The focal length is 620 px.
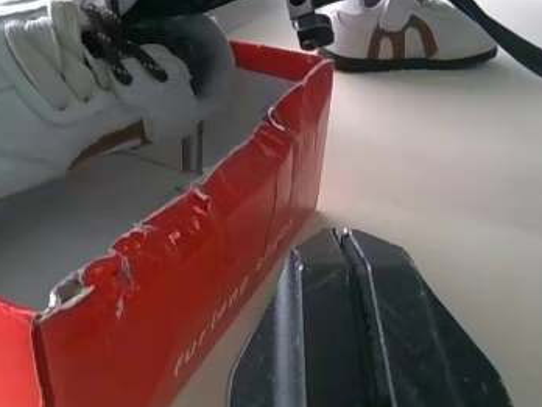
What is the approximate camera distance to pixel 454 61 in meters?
0.45

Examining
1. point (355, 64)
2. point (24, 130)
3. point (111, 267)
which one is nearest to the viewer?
point (111, 267)

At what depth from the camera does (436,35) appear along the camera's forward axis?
434 mm

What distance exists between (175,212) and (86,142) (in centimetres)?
5.3

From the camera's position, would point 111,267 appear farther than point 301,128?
No

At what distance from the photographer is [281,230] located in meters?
0.21

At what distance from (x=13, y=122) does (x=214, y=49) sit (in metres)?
0.07

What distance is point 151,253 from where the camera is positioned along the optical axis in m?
0.13

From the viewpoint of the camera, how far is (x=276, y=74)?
216 mm

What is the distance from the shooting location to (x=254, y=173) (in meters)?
0.17

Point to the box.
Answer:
[126,368]

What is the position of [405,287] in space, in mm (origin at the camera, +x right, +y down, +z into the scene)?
(16, 10, 72)

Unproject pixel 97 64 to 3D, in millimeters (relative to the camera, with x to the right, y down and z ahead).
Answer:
(-50, -40, 180)

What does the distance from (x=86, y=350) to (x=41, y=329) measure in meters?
0.01

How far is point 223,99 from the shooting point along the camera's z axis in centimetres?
21.4

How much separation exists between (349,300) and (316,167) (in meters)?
0.16

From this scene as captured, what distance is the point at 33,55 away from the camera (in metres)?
0.16

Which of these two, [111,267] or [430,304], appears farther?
[111,267]
